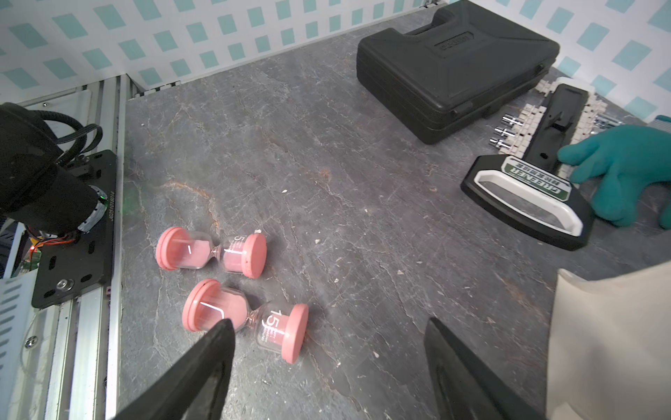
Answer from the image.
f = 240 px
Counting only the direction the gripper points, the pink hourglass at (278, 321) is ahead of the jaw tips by 0.070 m.
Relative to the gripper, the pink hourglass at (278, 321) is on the left.
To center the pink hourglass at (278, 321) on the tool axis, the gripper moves 0.044 m to the left and 0.079 m down.
